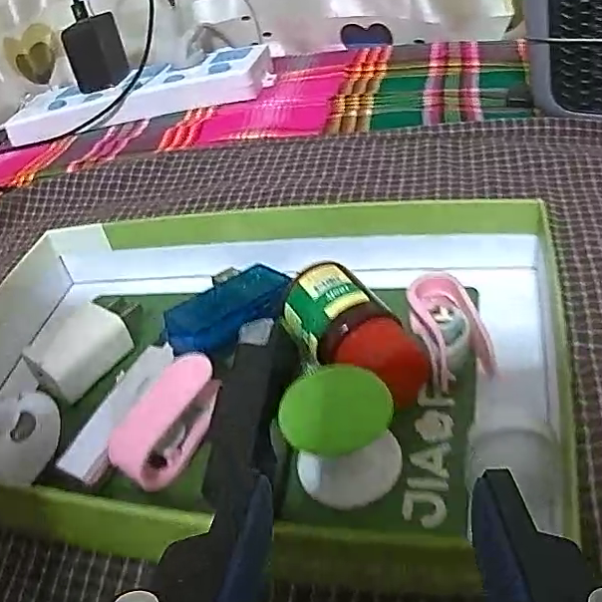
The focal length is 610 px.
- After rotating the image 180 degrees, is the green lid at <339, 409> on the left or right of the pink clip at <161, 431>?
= left
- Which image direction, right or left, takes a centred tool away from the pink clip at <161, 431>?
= right
